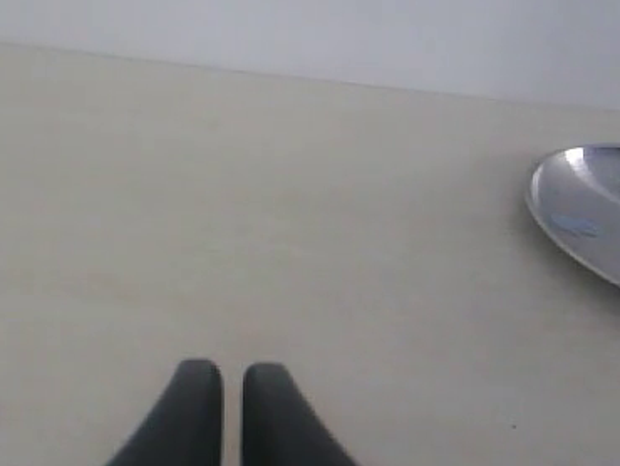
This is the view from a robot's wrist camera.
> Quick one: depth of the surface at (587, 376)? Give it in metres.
0.412 metres
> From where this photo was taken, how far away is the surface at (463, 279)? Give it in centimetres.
46.8 centimetres
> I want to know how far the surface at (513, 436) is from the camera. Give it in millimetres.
370 millimetres
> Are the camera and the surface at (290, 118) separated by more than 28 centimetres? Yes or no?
yes
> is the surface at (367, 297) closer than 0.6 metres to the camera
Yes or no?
yes
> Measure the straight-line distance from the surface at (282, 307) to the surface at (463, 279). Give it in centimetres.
10.9 centimetres
